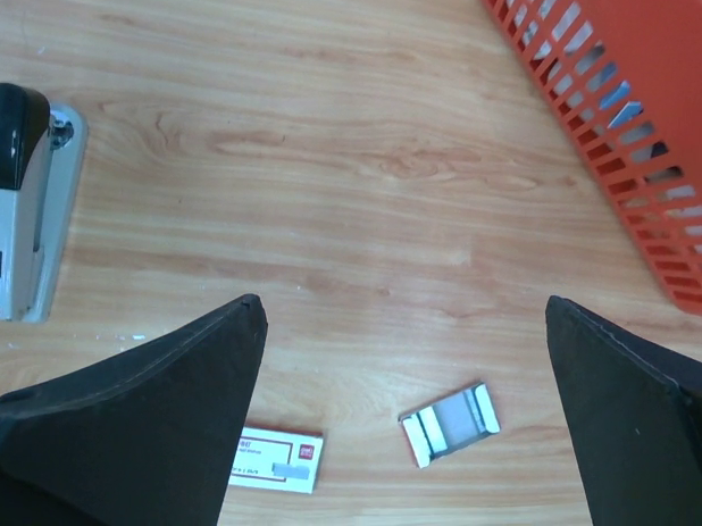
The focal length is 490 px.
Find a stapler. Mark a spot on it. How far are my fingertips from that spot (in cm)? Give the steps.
Where the fingertips would meet: at (389, 309), depth ≈ 14.9 cm
Stapler: at (30, 131), depth ≈ 29.4 cm
Forward = object depth - fingertip depth = 29.4 - 14.9 = 14.5 cm
Right of the fingertips ≈ -22.5 cm
Down from the fingertips ≈ -9.1 cm
Distance = √(forward² + right² + down²) = √(14.5² + (-22.5)² + (-9.1)²) = 28.3 cm
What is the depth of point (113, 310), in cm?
34.1
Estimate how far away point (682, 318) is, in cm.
41.7
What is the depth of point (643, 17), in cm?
26.2
